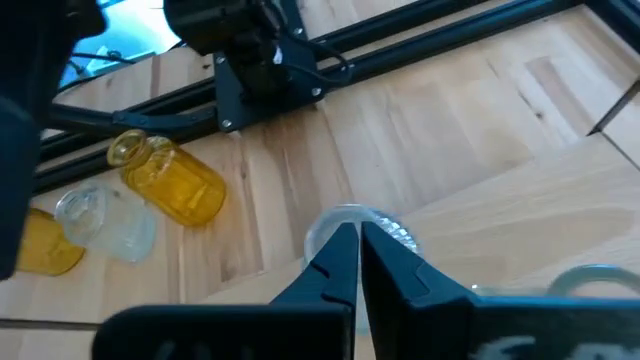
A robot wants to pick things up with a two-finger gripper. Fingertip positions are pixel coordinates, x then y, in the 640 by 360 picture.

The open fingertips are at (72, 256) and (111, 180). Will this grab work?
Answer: Yes

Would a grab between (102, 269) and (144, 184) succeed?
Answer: No

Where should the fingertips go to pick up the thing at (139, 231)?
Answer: [[74, 260], [120, 178]]

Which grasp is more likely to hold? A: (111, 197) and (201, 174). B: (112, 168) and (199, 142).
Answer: B

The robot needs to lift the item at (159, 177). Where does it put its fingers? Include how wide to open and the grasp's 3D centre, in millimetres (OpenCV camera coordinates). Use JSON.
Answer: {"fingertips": [[113, 174], [197, 148]], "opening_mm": 84, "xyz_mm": [-151, -17, 286]}

